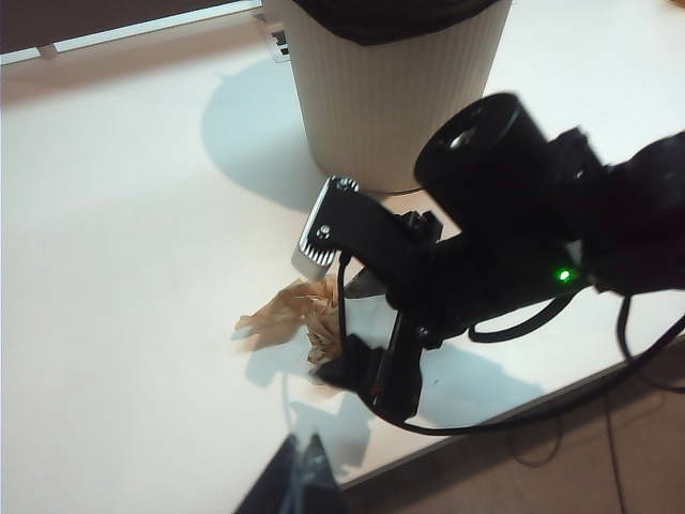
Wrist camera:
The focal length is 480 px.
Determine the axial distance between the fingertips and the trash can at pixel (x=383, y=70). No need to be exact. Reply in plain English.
Projected onto the approach axis, the distance from the fingertips to the trash can at pixel (x=383, y=70) comes to 36 cm.
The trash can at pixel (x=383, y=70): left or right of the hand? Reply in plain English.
Measured against the claw, the trash can at pixel (x=383, y=70) lies right.
